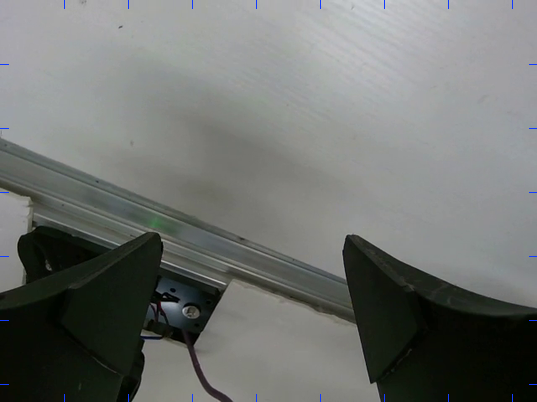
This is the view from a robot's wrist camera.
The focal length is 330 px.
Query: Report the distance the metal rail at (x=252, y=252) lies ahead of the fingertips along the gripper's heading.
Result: 0.090 meters
